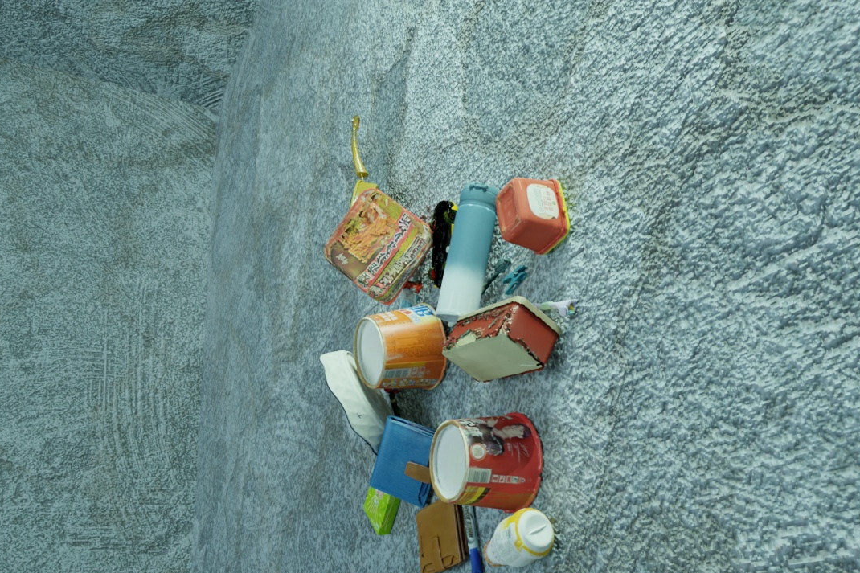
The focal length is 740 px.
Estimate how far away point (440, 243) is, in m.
1.22
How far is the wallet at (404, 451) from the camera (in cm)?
121.3
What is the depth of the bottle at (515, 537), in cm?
94.4
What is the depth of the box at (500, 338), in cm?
100.0
